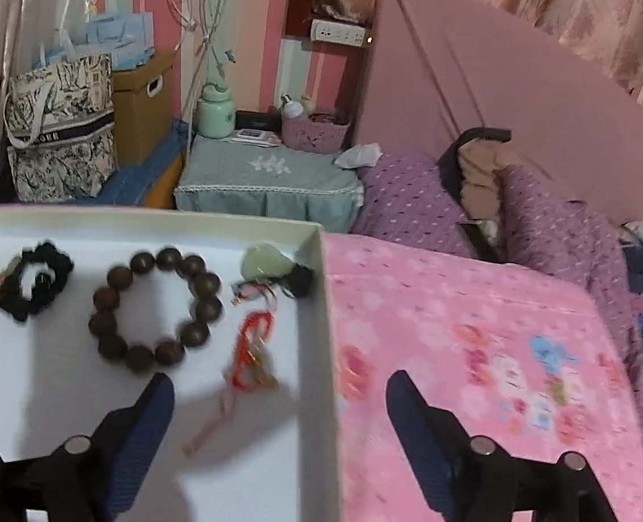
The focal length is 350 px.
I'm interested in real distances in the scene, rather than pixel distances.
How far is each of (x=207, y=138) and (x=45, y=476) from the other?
1027mm

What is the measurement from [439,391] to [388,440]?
1.97 inches

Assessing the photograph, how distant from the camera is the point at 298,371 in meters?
0.213

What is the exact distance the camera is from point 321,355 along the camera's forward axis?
0.676 ft

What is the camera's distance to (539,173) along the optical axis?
1026 mm

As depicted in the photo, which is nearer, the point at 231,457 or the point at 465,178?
the point at 231,457

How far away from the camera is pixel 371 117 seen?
2.937 ft

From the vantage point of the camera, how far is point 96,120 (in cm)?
58.4

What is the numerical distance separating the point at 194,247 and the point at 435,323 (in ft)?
0.629

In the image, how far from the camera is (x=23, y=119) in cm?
49.0

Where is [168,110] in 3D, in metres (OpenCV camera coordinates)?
(-0.451, -0.467, 0.931)

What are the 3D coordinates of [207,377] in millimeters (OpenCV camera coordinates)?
(-68, 71, 197)

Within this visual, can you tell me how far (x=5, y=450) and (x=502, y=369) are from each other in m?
0.348

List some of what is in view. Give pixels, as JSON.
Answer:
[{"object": "black knotted cord", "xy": [298, 282]}]

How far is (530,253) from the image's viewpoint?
66.4 cm

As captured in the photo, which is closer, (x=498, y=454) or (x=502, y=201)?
(x=498, y=454)

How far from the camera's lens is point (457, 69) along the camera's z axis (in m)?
0.821

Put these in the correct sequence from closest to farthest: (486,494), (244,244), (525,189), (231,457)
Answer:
(486,494)
(231,457)
(244,244)
(525,189)
